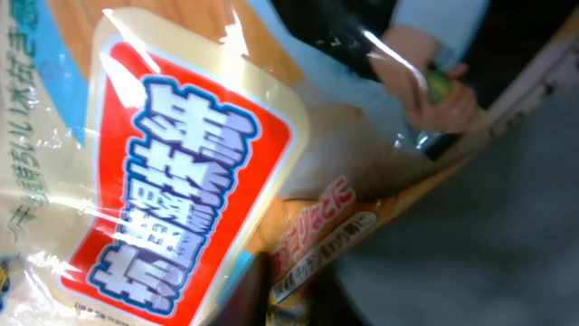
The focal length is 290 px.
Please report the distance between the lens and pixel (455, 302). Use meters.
0.104 m
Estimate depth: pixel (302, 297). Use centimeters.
7.9 cm
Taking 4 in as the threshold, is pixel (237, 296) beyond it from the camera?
no
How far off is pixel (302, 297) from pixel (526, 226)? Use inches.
2.8 in
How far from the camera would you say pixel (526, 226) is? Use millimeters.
89 mm
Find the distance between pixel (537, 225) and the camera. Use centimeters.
8.8 cm
